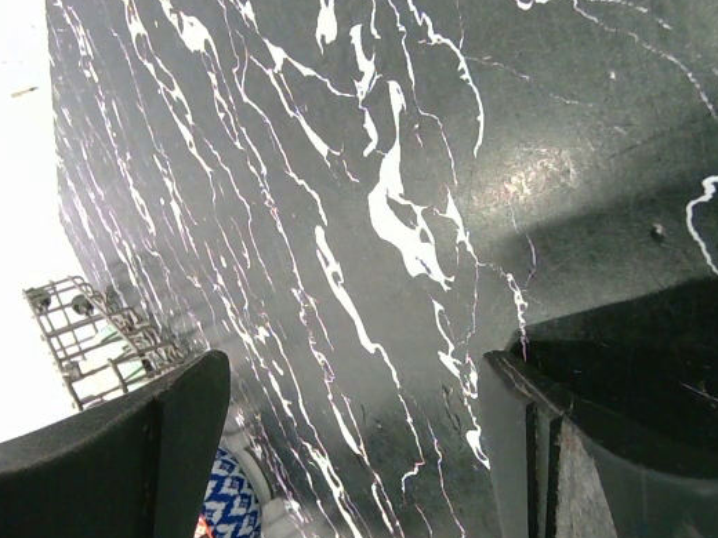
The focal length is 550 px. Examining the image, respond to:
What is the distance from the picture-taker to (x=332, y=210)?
0.638 ft

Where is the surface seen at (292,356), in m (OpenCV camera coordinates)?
(-0.034, 0.045, 0.278)

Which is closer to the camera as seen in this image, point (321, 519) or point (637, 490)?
point (637, 490)

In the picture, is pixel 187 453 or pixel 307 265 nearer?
pixel 187 453

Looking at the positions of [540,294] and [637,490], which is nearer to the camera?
[637,490]

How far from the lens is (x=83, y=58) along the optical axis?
0.404 metres

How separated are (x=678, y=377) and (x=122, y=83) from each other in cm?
35.2

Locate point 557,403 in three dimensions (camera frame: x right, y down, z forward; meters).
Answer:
(0.037, 0.025, 0.098)

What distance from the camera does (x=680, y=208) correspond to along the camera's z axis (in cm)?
9.5

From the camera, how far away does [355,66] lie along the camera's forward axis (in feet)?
0.512

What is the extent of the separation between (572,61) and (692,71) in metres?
0.022

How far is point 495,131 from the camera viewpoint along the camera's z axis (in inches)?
4.85

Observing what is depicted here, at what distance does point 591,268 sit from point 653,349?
0.021 metres

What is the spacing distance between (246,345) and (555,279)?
0.243m

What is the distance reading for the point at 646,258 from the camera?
103 millimetres

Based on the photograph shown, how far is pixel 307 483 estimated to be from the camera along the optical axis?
33.6 centimetres

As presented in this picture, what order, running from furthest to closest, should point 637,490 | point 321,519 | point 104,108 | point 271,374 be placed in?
point 104,108
point 321,519
point 271,374
point 637,490

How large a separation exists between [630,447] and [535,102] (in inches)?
2.76

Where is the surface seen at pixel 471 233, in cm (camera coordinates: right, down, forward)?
(2.9, -0.9, 14.1)

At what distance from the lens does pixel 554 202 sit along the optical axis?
116 millimetres

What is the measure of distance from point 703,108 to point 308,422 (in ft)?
0.817

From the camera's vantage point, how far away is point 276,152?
0.212 m

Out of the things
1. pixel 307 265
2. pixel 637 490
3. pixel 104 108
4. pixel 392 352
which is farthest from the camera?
pixel 104 108
